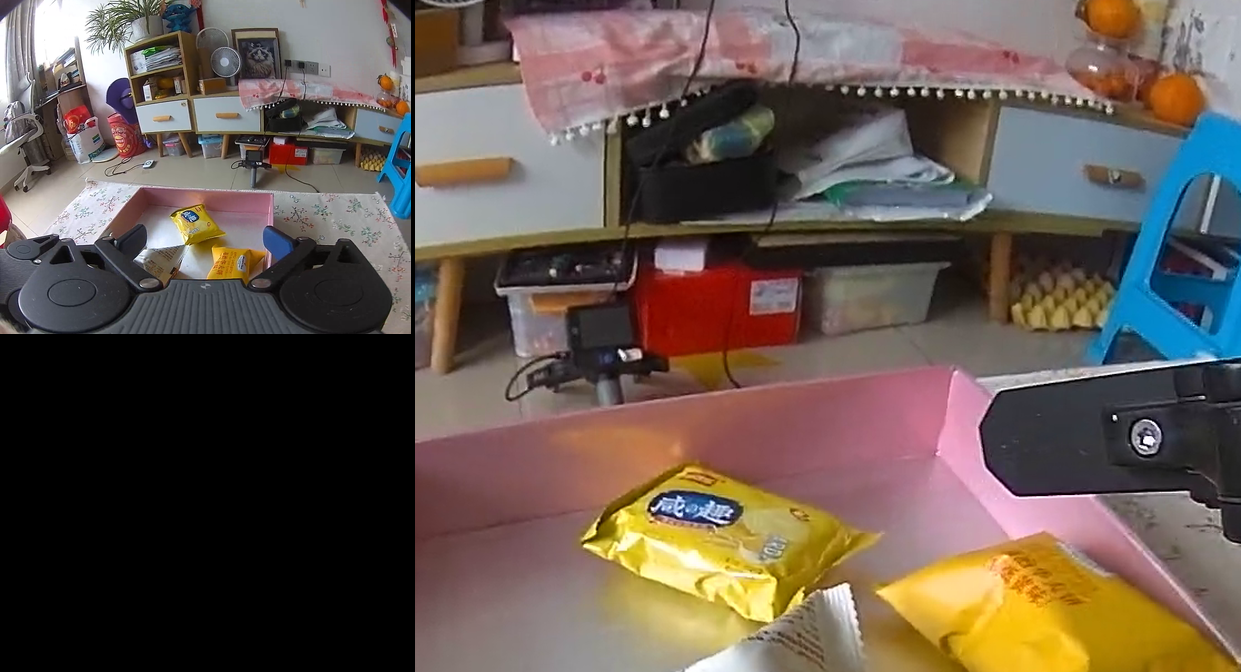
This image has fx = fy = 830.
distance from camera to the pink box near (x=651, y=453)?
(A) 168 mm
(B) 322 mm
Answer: (B) 322 mm
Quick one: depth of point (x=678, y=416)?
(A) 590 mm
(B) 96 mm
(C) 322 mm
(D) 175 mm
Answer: (C) 322 mm
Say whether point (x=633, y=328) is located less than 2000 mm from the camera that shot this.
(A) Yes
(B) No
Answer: (A) Yes
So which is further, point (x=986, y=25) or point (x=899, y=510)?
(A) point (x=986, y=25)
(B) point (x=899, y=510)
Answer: (A) point (x=986, y=25)
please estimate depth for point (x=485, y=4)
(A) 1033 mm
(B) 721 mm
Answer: (A) 1033 mm
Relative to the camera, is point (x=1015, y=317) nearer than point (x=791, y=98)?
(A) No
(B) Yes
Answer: (A) No
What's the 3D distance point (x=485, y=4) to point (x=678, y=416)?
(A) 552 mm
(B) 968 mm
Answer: (B) 968 mm
